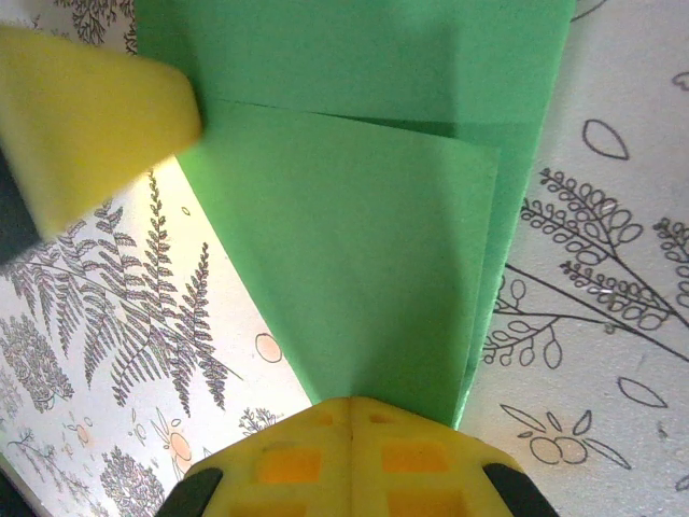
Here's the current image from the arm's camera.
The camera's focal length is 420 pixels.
- measured depth of the spot at pixel (256, 113): 8.4 centimeters.
- the paper at (355, 257) to the spot at pixel (410, 110) straight line: 2.8 centimeters.
- the paper at (355, 257) observed depth: 7.9 centimeters.
- the spot at pixel (410, 110) depth: 6.6 centimeters.
- the spot at pixel (347, 262) depth (from camera): 8.1 centimeters.
- viewer distance to the spot at pixel (652, 95): 5.2 centimeters.
- the spot at pixel (493, 402) camera depth: 7.5 centimeters.
- the spot at pixel (419, 185) camera distance: 6.8 centimeters.
